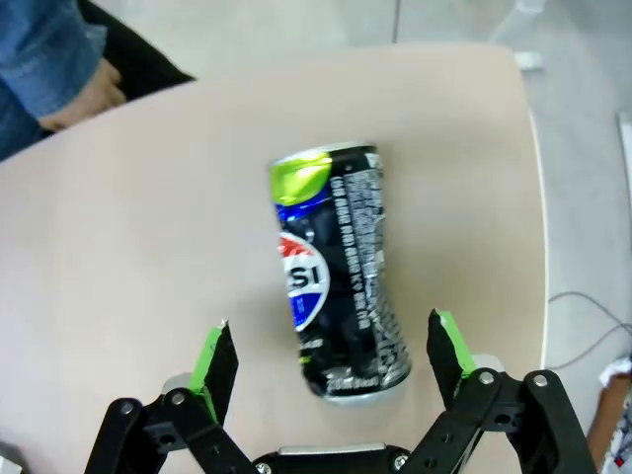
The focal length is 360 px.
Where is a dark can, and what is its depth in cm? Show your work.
Position in the image: (326, 188)
Opposite edges: (287, 281), (383, 267)
Apparent span = √((383 - 287)² + (281 - 267)²) = 97 px
Real span ≈ 4.0 cm
Depth = focal length · real span / apparent span = 360 · 4.0 / 97 = 14.8 cm
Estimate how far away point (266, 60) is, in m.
1.043
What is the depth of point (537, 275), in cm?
17.4
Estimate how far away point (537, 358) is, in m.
0.178
